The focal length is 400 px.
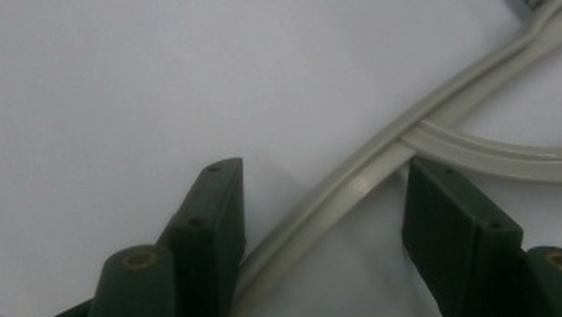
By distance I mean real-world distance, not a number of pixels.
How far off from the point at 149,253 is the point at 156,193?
51 millimetres

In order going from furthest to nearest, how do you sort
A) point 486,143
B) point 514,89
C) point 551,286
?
point 514,89, point 486,143, point 551,286

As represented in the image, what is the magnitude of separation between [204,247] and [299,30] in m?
0.081

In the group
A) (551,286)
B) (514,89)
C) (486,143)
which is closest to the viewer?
(551,286)

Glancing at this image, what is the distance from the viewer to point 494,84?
4.35 inches

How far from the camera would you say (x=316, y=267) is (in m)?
0.110

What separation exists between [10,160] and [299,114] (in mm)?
88

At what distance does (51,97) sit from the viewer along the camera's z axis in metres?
0.125

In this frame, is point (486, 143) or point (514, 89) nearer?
point (486, 143)

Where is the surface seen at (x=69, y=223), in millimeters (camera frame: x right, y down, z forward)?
(-61, 19, 116)

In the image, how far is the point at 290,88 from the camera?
0.398 ft

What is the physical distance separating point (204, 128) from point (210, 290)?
6.0cm

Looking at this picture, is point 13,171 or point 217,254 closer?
point 217,254

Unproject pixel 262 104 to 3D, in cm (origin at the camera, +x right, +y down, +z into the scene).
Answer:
(-0.5, -1.6, 12.1)

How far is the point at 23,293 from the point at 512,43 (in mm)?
154

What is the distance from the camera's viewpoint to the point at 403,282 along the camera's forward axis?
0.107 metres

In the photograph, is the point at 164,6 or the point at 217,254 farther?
the point at 164,6

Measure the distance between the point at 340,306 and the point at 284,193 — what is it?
3.4 cm

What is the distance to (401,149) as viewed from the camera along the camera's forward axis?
0.108m

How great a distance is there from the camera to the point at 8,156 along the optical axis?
122mm

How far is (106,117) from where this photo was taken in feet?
0.403

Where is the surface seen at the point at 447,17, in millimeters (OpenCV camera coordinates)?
(51, -43, 123)

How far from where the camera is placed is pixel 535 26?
0.112m
